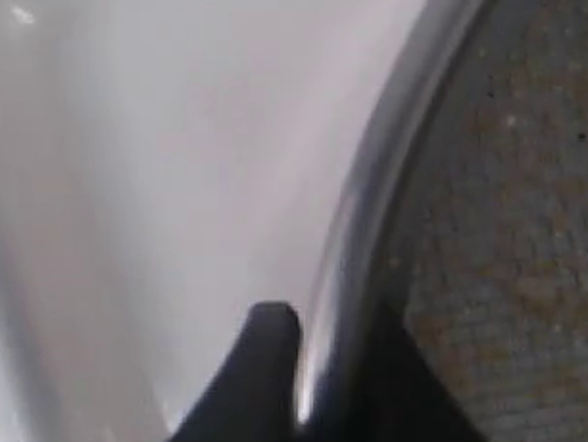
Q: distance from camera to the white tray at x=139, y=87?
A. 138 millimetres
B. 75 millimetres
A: A
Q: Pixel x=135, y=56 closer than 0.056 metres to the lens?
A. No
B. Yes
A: A
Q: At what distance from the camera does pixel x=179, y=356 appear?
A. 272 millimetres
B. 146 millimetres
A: B
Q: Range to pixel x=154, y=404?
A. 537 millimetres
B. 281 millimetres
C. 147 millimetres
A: C
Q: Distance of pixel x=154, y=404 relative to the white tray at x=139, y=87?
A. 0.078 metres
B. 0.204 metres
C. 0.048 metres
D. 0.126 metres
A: C
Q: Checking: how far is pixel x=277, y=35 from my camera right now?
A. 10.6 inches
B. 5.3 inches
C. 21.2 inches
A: B
